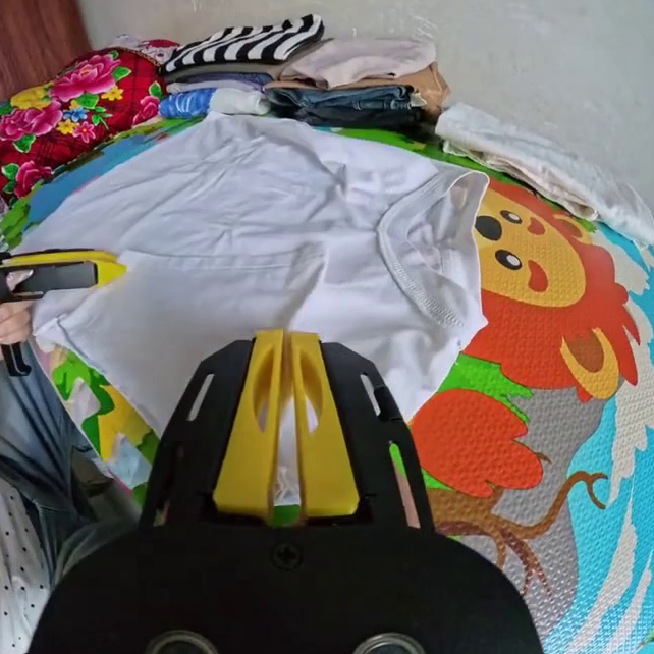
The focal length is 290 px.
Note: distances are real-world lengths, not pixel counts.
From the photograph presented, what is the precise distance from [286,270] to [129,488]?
263mm

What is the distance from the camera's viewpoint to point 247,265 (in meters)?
0.307

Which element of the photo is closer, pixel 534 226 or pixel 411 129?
pixel 534 226

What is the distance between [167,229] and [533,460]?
1.662ft

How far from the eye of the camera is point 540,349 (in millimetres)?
261

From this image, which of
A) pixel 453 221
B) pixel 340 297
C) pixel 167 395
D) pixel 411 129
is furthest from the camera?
pixel 411 129

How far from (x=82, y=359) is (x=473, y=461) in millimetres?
397

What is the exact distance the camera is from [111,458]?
0.658 ft

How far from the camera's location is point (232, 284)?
29.2cm

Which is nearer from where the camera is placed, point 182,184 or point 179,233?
point 179,233

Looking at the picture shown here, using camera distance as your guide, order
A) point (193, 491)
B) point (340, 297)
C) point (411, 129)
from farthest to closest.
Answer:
point (411, 129)
point (340, 297)
point (193, 491)

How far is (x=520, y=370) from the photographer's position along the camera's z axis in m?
0.247

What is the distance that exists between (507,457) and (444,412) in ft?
0.229

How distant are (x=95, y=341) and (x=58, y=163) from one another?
93.4 cm

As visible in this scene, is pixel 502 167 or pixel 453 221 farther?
pixel 502 167

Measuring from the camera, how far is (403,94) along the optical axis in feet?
1.774

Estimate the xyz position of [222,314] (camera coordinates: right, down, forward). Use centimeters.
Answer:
(-10.2, -1.3, 27.0)

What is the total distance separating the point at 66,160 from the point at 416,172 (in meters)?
1.096

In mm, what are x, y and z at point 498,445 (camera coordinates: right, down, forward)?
(146, 96, 208)

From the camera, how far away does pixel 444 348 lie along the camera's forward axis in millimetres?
236

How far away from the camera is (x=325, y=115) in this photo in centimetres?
61.8

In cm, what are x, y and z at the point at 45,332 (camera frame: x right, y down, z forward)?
(-36.3, 0.4, 25.9)

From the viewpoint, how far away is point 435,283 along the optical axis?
26.6cm
